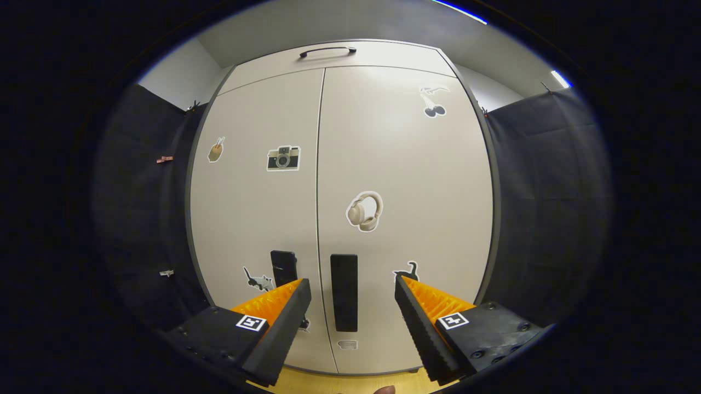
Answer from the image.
<question>What's the distance from my viewpoint to pixel column 393, row 270, in inches?</question>
<answer>7.7</answer>
<question>Is the distance from the camera to pixel column 354, row 275 smaller than the distance from the camera to pixel column 413, row 171?</question>
<answer>yes</answer>
<question>Estimate how far from the lens pixel column 314, row 255 is. Report lengths in inches.</question>
<answer>8.0</answer>
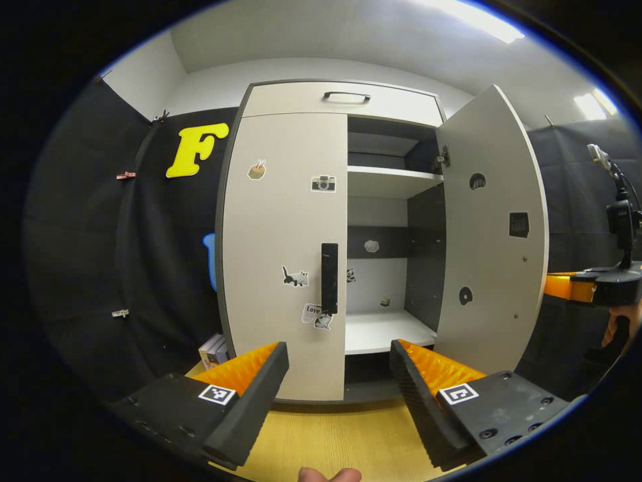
<question>What's the distance from my viewpoint to pixel column 352, row 294, in inches?</question>
<answer>28.5</answer>
<question>Is the distance from the camera to pixel column 441, row 266 smaller than the distance from the camera to pixel column 323, row 353?</question>
<answer>no</answer>
<question>Estimate how far from the lens pixel column 417, row 210 is. Report lengths in inches.</question>
<answer>24.8</answer>
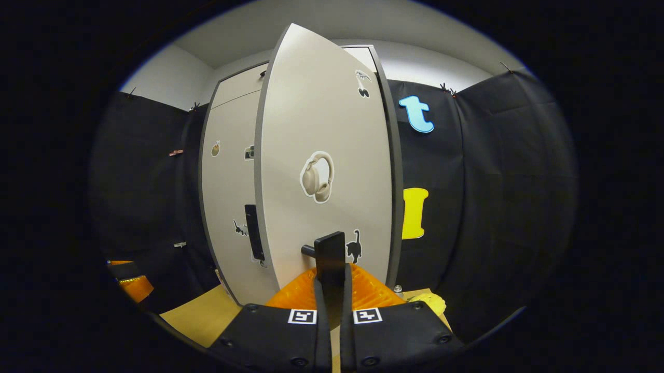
<question>What's the distance from my viewpoint to pixel column 222, row 89, in inches?</question>
<answer>13.4</answer>
<question>Is the distance from the camera to pixel column 333, row 90 smaller than the distance from the camera to pixel column 243, row 267?</question>
<answer>yes</answer>
<question>Estimate how far from the lens pixel column 423, row 271 is. Report lengths in inches.</question>
<answer>30.2</answer>
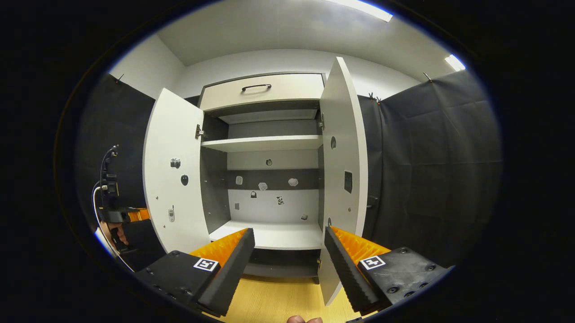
<question>What's the distance from my viewpoint to pixel column 380, row 94, in inches?</question>
<answer>37.9</answer>
<question>Is the distance from the camera to pixel column 252, row 226 smaller than the distance from the camera to pixel column 254, row 103?</question>
<answer>no</answer>
<question>Estimate how far from the lens pixel column 183, row 250 is. Report lengths in inches.</question>
<answer>11.4</answer>
